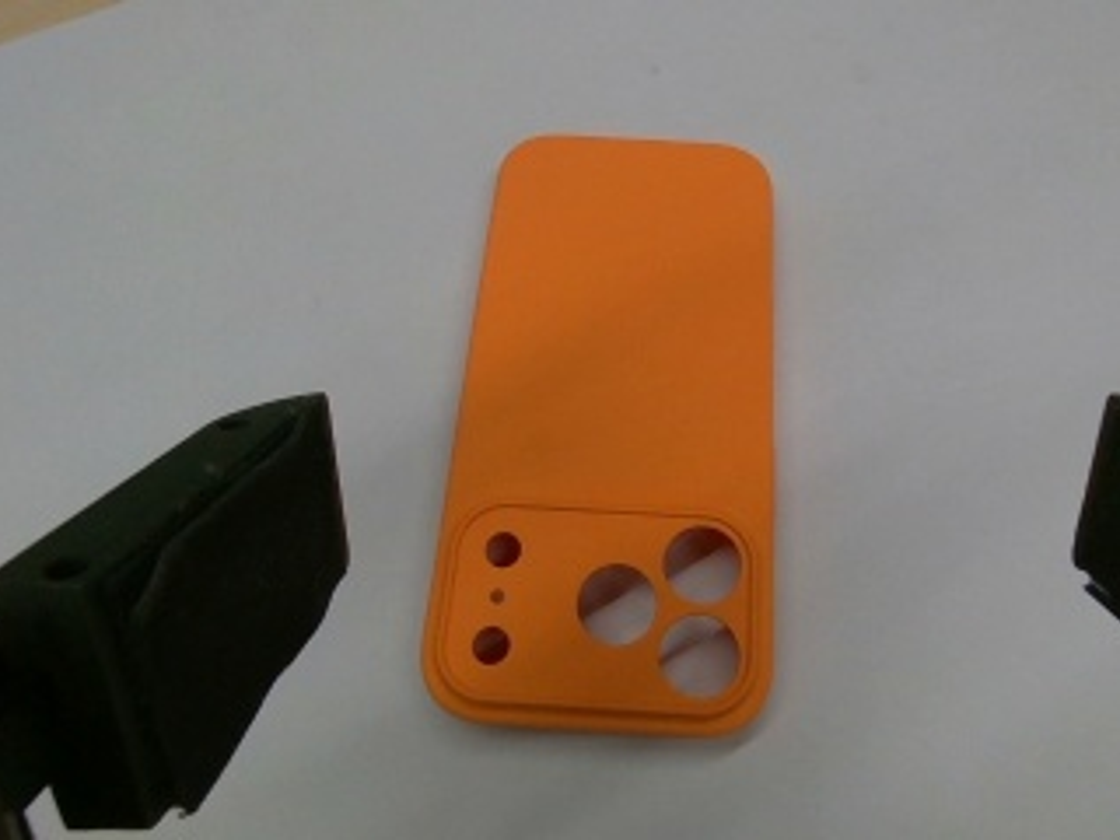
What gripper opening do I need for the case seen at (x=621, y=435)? 7.4 centimeters
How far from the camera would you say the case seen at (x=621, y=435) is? 17.9 centimeters
